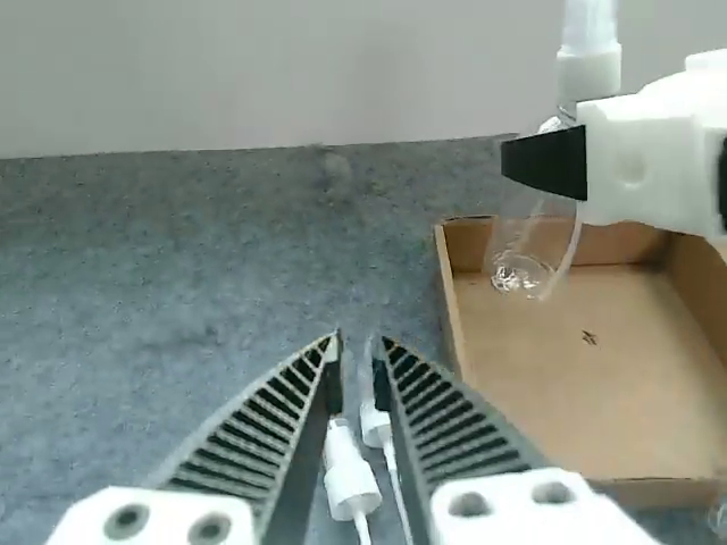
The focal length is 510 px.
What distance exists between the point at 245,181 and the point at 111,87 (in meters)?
0.125

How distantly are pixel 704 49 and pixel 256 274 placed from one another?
1.247 ft

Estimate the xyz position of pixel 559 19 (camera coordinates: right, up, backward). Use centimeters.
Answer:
(14.4, 18.5, -37.7)

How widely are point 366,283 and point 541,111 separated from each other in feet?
0.738

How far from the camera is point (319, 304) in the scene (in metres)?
0.315

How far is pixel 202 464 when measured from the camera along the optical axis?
0.286 feet

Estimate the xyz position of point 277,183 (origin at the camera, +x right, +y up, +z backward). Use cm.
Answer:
(-6.7, 7.0, -40.5)

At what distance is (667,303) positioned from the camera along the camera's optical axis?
30.6 centimetres

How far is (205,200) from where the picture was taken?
0.392 metres

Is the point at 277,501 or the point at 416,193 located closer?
the point at 277,501

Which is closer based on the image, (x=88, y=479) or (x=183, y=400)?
(x=88, y=479)

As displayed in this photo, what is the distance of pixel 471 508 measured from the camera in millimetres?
77

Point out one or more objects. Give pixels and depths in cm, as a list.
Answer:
- pale wall [284, 68]: 39.5 cm
- cardboard box [450, 299]: 26.1 cm

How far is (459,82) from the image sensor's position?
407 millimetres

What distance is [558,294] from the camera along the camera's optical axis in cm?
31.3

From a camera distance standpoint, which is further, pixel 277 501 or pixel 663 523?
pixel 663 523

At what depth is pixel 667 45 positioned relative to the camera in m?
0.391

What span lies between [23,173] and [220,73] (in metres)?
0.188
